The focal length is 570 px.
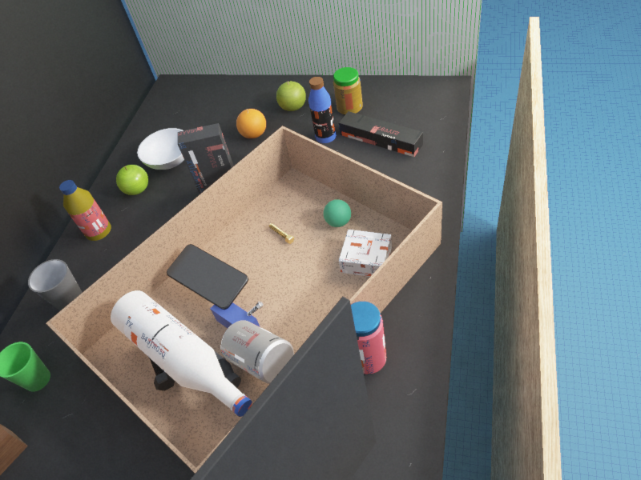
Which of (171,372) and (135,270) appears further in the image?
(135,270)

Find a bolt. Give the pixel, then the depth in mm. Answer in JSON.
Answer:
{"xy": [282, 234], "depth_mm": 1163}

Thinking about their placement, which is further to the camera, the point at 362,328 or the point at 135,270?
the point at 135,270

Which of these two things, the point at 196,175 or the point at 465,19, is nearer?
the point at 196,175

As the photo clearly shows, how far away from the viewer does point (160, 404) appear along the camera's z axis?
3.198ft

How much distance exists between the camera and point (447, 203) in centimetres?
117.1

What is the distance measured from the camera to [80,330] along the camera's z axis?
3.385 ft

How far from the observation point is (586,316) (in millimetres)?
1643

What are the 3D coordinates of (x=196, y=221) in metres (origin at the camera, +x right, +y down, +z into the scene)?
(-0.248, -0.038, 1.136)

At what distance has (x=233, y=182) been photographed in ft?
3.831

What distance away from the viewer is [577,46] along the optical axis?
7.988 ft

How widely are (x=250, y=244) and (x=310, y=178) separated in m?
0.216

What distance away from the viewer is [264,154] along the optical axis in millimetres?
1203

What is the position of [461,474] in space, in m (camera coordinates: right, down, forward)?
(0.352, 0.587, 1.422)

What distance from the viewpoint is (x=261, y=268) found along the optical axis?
112.9 centimetres

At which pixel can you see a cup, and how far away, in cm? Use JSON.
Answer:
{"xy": [51, 278], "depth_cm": 112.3}

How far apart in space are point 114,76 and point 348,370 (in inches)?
47.66

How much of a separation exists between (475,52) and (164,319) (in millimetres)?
962

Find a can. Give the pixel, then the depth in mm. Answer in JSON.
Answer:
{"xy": [255, 350], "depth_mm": 899}

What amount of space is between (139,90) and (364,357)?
1085 millimetres

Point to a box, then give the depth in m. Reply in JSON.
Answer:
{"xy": [364, 252], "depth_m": 1.069}
